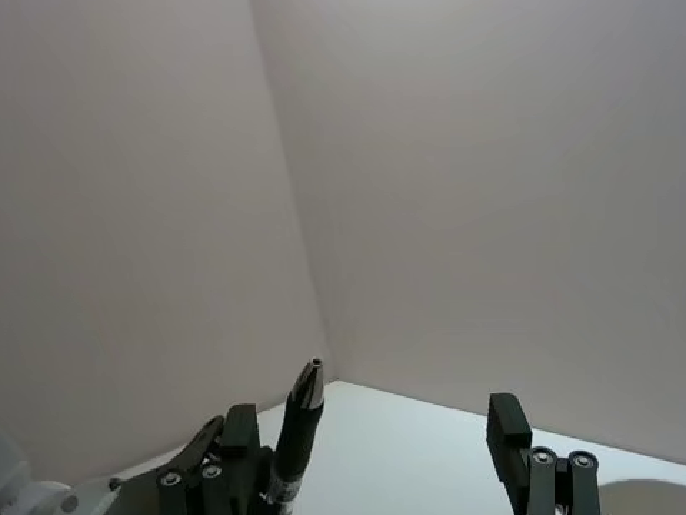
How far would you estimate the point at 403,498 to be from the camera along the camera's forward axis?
2.009 feet

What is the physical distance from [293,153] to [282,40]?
181 millimetres

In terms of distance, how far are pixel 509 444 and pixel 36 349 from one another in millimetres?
732

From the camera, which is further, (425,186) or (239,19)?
(239,19)

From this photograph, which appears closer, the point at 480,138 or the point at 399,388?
the point at 480,138

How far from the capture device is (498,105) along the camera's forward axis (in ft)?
2.04

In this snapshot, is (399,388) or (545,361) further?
(399,388)

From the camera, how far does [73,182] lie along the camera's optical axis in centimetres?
75.0

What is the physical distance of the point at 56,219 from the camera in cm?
73.9

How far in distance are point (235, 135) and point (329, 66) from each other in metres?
0.18

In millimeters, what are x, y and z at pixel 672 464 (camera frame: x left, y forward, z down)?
(-338, 566, 212)

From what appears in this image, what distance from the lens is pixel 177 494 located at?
0.14 metres

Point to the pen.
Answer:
(295, 444)

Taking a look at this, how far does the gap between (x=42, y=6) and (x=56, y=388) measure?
0.49m

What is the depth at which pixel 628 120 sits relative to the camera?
0.52m

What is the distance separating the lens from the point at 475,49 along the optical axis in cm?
62.3

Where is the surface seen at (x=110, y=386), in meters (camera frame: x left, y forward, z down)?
(0.321, 0.787, 0.179)

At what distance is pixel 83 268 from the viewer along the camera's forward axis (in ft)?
2.50
